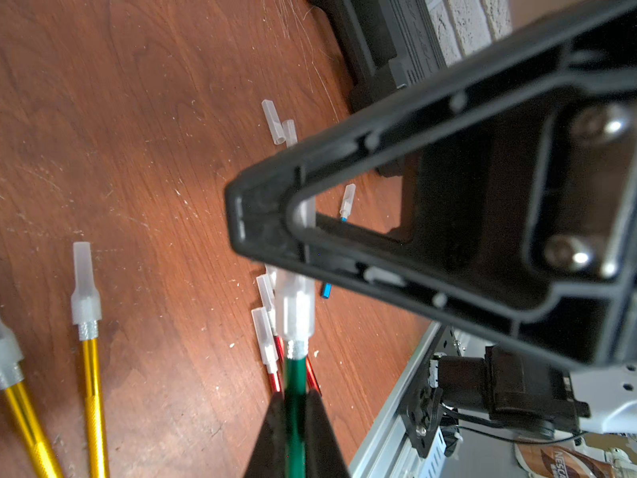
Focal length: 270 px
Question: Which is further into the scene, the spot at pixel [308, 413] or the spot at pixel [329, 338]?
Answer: the spot at pixel [329, 338]

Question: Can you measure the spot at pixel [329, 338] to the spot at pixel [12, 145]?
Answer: 26.0 cm

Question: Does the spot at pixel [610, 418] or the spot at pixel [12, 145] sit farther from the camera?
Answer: the spot at pixel [610, 418]

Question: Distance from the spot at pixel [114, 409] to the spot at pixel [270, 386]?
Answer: 10.4 cm

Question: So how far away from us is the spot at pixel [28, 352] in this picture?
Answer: 11.7 cm

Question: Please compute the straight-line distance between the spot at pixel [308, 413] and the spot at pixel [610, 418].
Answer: 34.5 cm

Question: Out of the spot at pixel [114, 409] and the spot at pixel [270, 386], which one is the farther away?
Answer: the spot at pixel [270, 386]

